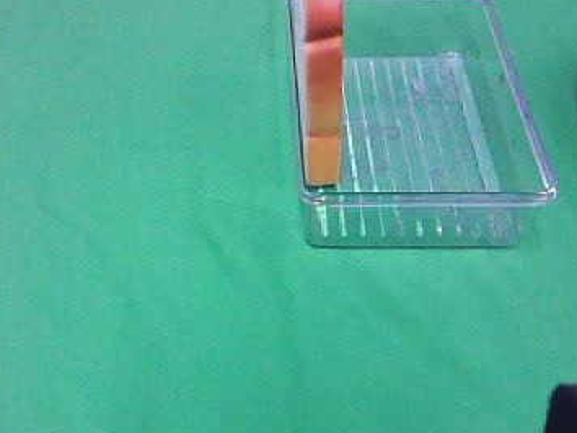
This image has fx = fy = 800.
1. the camera and the spot at pixel <541, 217> more than 900 millimetres apart? (yes/no)
No
2. the camera and the spot at pixel <253, 80> more than 230 millimetres apart? (yes/no)
Yes
3. the camera and the spot at pixel <416, 127> more than 300 millimetres apart? (yes/no)
Yes
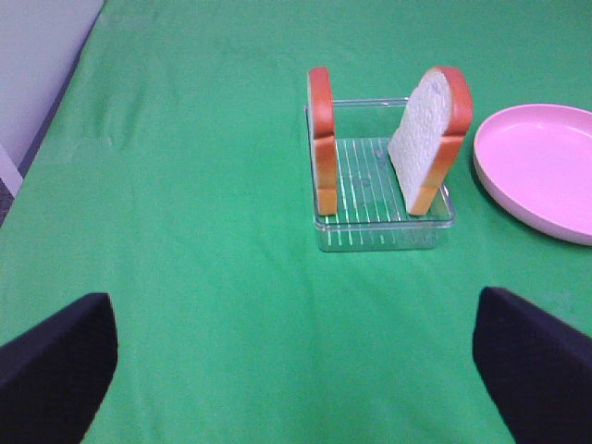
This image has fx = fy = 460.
4. the camera and the spot at pixel <102, 207> more than 200 millimetres apart? (yes/no)
Yes
5. the camera and the spot at pixel <72, 358> more than 60 millimetres apart? (yes/no)
Yes
6. the camera and the spot at pixel <167, 118> more than 290 millimetres apart? (yes/no)
Yes
